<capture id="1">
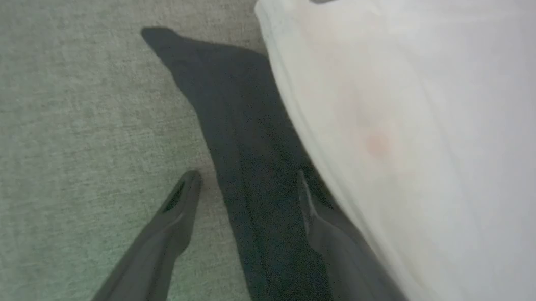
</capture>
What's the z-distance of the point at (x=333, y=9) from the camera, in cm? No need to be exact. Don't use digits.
Twelve centimetres

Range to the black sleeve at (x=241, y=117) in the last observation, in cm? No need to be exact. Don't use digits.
Eleven centimetres

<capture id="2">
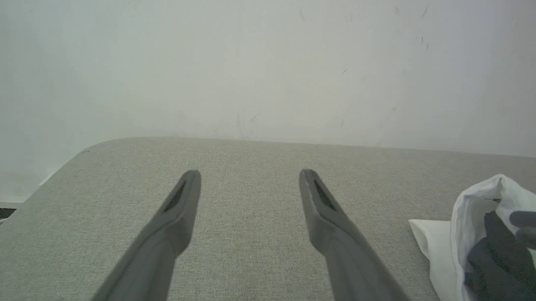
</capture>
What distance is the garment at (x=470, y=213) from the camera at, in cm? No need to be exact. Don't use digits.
Twenty centimetres

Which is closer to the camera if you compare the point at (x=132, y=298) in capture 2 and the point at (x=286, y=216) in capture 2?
The point at (x=132, y=298) in capture 2

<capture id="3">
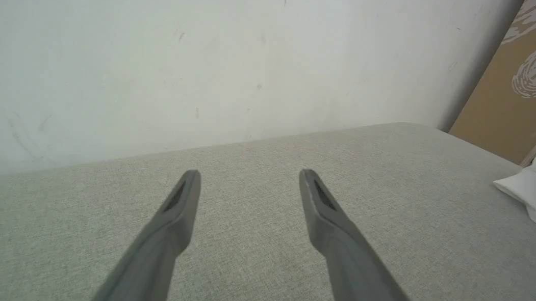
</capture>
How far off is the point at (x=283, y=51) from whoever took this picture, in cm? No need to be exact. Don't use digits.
Forty-nine centimetres

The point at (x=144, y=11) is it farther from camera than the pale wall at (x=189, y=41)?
No

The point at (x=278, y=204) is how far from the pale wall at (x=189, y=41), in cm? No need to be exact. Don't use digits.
Twenty-nine centimetres

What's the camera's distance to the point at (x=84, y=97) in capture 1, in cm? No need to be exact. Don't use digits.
Ten centimetres

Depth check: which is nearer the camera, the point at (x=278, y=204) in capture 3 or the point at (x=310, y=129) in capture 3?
The point at (x=278, y=204) in capture 3

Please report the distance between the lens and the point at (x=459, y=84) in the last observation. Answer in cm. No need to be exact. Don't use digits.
Ninety-eight centimetres

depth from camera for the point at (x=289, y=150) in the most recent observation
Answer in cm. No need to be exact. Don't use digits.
Thirty-seven centimetres

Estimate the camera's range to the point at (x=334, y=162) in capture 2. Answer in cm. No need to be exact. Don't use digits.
Forty-one centimetres

